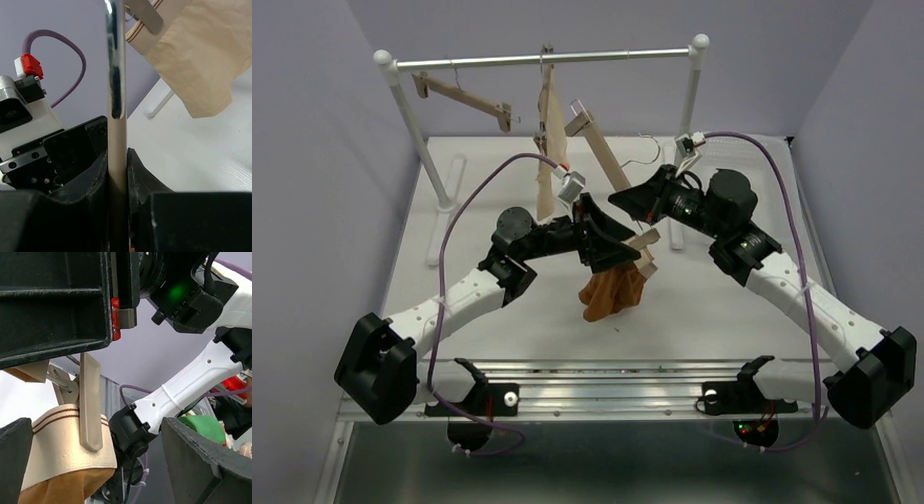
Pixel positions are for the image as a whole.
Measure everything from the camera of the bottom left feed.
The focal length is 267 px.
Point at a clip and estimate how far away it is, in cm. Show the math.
Pixel: (90, 404)
Edge pixels: (58, 403), (100, 401)
Size in pixels = sqrt((100 - 58)**2 + (403 - 401)**2) = 42 px
Physical size ~ 2.4 cm
Distance = focal length * physical size / size in pixels = 267 * 2.4 / 42 = 15.3 cm
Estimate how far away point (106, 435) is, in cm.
15.9
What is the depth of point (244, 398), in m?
1.382
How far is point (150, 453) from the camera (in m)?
0.673
